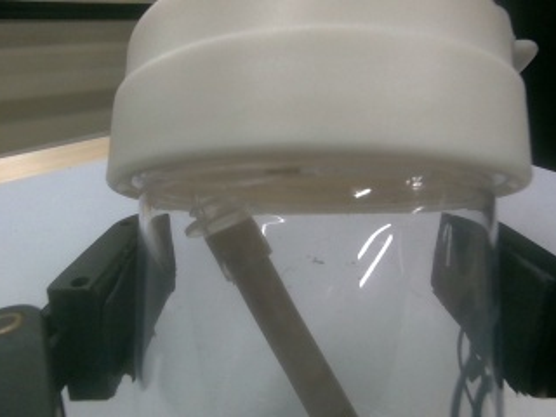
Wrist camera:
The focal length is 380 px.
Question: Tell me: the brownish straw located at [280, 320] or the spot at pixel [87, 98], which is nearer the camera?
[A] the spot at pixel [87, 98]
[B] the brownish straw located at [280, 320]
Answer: B

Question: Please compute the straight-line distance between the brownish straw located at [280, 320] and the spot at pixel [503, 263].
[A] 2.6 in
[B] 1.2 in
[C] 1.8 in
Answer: C

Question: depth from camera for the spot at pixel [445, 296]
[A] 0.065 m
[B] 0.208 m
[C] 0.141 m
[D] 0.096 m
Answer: A

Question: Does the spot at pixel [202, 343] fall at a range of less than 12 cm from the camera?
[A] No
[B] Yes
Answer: B

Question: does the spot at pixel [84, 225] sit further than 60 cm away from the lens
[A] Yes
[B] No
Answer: B

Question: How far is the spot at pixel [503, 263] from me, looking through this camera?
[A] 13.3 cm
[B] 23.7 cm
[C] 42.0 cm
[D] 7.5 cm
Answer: D

